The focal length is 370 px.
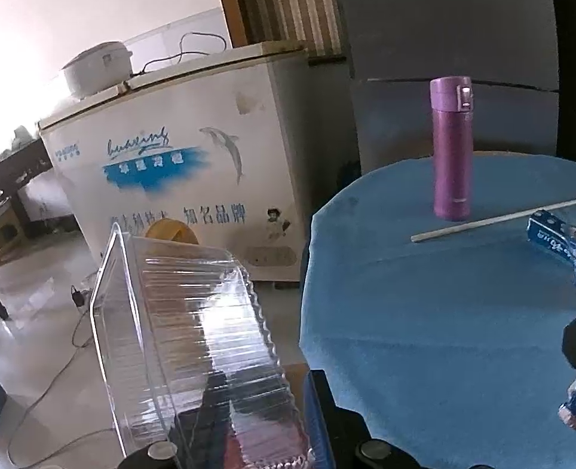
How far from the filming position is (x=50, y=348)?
1.345 metres

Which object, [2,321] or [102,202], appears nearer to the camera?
[102,202]

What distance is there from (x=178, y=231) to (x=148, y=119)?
41.8 centimetres

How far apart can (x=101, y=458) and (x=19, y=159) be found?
71.08 inches

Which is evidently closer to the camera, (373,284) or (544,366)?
(544,366)

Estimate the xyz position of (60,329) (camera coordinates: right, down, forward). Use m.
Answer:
(-1.076, 0.421, 1.451)

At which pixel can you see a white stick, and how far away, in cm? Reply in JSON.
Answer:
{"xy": [514, 216], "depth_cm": 53.0}

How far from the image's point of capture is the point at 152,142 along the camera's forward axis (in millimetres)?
1211

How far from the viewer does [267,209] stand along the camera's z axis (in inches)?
48.83

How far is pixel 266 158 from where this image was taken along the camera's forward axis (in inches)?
45.17

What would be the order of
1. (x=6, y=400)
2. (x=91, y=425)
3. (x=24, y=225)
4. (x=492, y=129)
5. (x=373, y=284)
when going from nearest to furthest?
(x=373, y=284) → (x=492, y=129) → (x=91, y=425) → (x=6, y=400) → (x=24, y=225)

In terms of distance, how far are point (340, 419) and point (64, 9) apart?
2.492 meters

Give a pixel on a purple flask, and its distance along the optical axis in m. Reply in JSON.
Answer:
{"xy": [451, 152], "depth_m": 0.498}

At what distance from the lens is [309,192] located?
1326mm

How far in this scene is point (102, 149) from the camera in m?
1.274

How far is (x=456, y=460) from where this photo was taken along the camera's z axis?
231mm

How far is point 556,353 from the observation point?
0.295 metres

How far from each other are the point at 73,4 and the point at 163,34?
724 millimetres

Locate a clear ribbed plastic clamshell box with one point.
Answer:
[197, 349]

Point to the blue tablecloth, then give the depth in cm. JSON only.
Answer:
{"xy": [442, 355], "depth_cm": 32.9}

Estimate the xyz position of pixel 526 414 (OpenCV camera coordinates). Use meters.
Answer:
(0.219, 0.150, 0.248)

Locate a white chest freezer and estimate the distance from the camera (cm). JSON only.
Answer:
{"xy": [191, 176], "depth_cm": 124.6}
